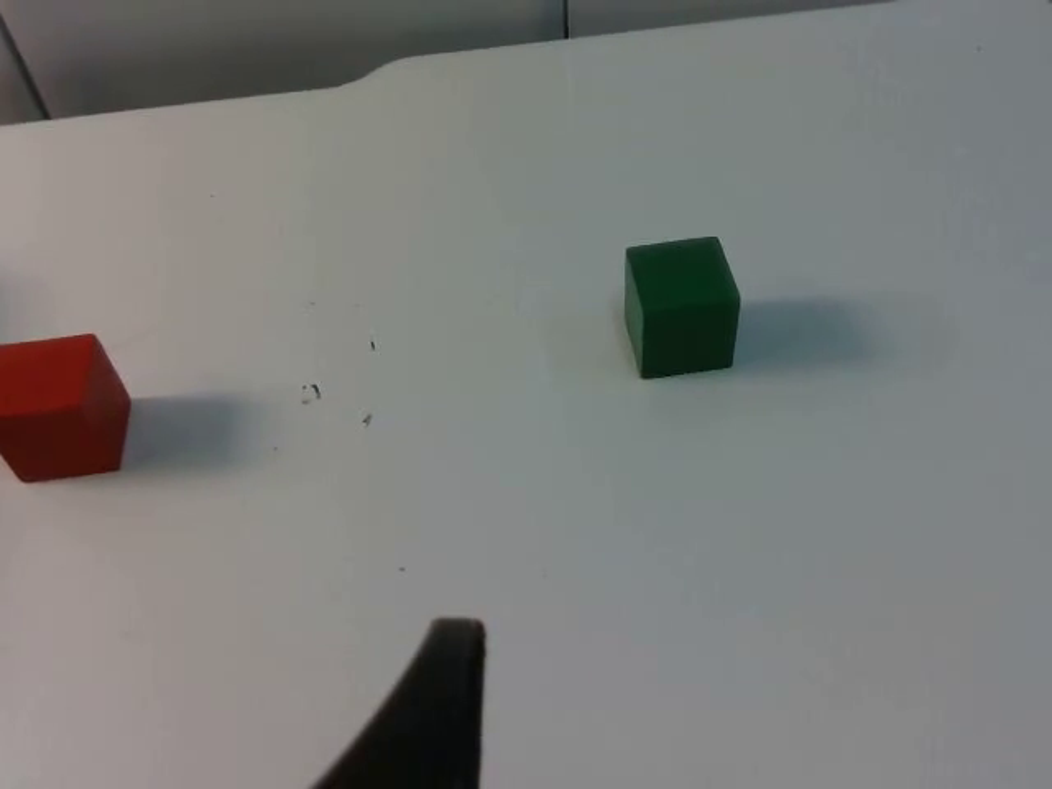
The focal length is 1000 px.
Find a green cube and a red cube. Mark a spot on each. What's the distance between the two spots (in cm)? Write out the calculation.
Green cube: pixel (681, 291), depth ≈ 49.4 cm
Red cube: pixel (63, 395), depth ≈ 47.3 cm
Offset in the image plane ≈ 29.8 cm
Depth offset = 49.4 − 47.3 = 2.1 cm
Straight-line distance = √(offset in the image plane² + depth offset²) = √(29.8² + 2.1²) = 29.9 cm
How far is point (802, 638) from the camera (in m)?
0.421
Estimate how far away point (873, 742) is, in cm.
39.1
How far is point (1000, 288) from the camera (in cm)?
54.8
